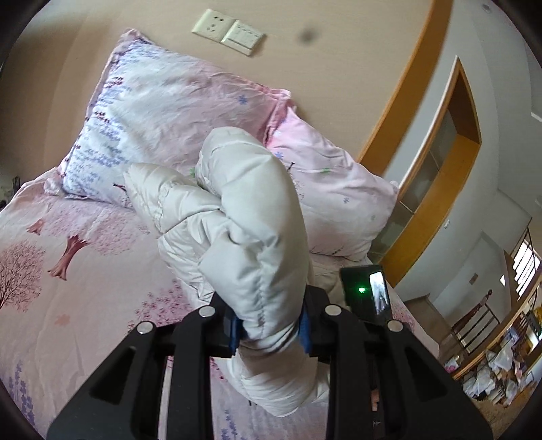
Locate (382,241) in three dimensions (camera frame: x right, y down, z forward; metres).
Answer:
(0.986, 0.190, 1.657)

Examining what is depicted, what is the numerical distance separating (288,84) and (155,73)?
0.349m

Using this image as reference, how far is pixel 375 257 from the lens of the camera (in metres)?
1.755

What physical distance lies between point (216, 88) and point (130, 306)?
0.443 meters

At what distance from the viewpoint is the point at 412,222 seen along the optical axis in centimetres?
157.3

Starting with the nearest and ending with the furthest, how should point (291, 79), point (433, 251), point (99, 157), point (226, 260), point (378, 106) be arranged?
point (226, 260) → point (99, 157) → point (291, 79) → point (378, 106) → point (433, 251)

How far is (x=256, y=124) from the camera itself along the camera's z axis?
478 millimetres

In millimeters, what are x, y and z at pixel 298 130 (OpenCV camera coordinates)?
(68, -222, 480)

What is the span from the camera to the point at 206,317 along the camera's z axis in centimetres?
7.3

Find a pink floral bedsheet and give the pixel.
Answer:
(67,288)

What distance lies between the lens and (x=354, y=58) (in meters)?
0.475

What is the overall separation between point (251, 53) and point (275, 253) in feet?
1.807

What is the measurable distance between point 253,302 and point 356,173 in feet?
1.837

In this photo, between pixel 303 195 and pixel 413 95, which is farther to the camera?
pixel 413 95

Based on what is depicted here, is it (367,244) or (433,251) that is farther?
(433,251)

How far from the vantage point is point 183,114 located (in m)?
0.363

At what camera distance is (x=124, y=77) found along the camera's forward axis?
0.289 meters

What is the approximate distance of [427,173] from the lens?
1.404 meters
